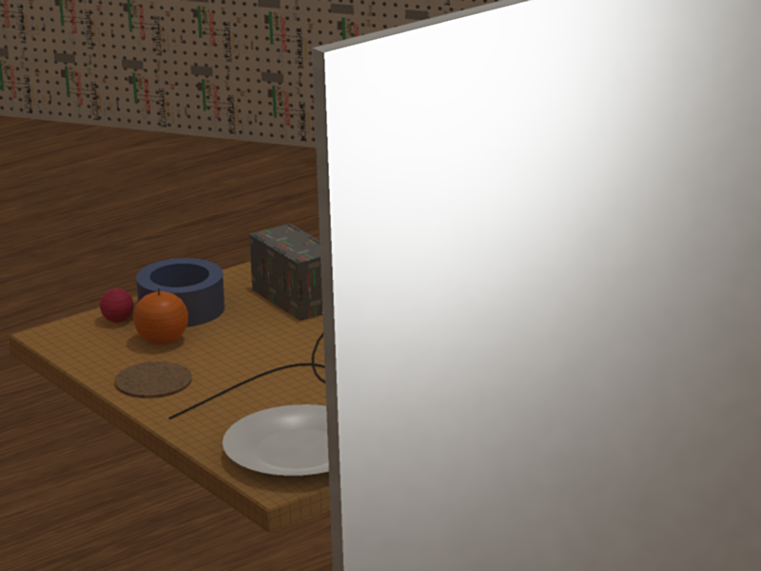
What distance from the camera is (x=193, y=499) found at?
4406 mm

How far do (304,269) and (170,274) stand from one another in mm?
194

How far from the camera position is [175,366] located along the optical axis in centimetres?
281.4

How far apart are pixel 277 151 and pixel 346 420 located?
383.9 cm

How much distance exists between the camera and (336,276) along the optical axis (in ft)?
7.365

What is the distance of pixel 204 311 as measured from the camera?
9.613 ft

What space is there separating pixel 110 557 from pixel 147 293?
1.394 metres

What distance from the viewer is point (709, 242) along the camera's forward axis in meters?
2.555

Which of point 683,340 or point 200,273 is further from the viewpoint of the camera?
point 200,273

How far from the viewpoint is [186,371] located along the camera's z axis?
9.189ft

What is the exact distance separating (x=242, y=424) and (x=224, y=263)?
110.69 inches

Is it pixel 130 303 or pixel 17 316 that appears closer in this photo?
pixel 130 303

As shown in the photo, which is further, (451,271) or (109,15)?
(109,15)

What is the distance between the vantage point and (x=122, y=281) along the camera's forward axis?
5360mm

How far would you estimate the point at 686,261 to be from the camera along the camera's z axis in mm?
2542

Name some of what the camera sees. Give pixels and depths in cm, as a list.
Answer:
- ball (116, 305): 292.0 cm
- box (287, 269): 292.9 cm

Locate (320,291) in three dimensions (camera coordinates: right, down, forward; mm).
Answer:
(-76, 8, 2938)

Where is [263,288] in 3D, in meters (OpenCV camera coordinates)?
(-0.151, 0.004, 3.000)
